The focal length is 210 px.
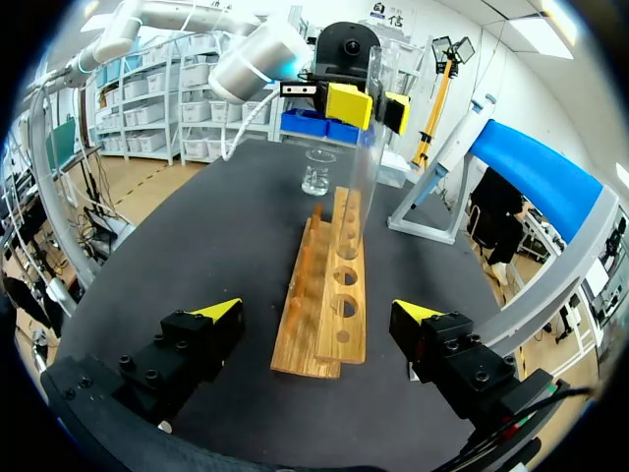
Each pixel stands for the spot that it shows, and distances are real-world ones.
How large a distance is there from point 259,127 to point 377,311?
77.09 inches

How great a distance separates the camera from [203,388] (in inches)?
5.26

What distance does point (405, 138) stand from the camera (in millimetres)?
2051

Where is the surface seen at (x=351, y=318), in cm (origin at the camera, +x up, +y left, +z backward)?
(-6.6, -2.4, -14.4)

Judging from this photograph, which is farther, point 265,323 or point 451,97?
point 451,97

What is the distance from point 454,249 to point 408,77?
2016 mm

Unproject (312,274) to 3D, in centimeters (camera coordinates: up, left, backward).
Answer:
(-5.7, 0.8, -26.0)

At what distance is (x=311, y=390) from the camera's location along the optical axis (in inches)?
6.22

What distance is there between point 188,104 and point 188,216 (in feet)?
6.95

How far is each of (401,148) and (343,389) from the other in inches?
96.29

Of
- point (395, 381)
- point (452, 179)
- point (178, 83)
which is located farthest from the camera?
point (452, 179)

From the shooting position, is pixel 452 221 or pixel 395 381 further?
pixel 452 221

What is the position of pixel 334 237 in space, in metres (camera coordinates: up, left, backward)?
(-0.008, -0.016, -0.212)

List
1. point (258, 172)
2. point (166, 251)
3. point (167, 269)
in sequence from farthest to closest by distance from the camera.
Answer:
point (258, 172), point (166, 251), point (167, 269)

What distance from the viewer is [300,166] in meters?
0.55

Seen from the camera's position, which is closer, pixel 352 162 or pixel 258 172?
pixel 258 172

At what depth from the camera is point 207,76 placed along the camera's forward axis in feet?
4.72

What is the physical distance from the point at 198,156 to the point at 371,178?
241.6cm

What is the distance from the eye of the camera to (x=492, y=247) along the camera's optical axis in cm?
120.9

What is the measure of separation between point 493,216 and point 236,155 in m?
1.65

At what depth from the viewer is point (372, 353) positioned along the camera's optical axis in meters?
0.20

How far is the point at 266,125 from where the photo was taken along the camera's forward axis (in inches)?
68.94

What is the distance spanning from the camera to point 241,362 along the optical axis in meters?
0.17
